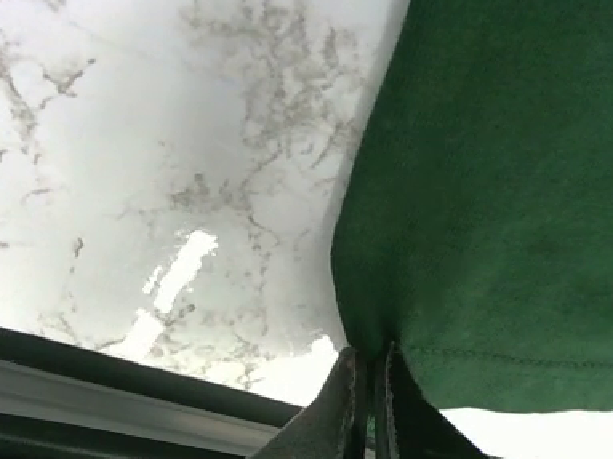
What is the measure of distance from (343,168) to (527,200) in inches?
1.55

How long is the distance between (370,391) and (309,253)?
0.03m

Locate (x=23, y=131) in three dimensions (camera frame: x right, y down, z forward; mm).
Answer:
(-44, -15, 106)

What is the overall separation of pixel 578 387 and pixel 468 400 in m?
0.03

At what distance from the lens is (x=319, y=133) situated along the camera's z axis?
11.0 cm

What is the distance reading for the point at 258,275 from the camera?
130 mm

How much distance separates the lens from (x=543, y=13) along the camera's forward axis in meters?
0.10

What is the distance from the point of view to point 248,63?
101 mm

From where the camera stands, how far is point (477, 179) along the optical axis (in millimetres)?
120

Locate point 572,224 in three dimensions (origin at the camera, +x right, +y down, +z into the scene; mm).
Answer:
(57, -1, 129)

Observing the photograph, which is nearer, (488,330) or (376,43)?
(376,43)

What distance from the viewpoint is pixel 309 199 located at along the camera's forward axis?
0.12m

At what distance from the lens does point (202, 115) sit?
0.11m

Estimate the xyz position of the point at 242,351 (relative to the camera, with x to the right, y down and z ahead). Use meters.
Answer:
(-0.015, 0.028, 0.145)

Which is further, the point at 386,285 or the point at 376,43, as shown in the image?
the point at 386,285

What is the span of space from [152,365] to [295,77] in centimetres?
7.7

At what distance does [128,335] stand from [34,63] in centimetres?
6.2

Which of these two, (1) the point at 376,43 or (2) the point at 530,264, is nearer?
(1) the point at 376,43

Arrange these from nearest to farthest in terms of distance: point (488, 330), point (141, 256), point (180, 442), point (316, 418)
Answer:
point (316, 418), point (141, 256), point (488, 330), point (180, 442)

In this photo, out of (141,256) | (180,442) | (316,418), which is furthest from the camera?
(180,442)

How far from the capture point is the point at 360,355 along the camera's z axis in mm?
137

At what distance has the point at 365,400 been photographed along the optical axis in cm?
11.0

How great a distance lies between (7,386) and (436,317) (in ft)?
0.34
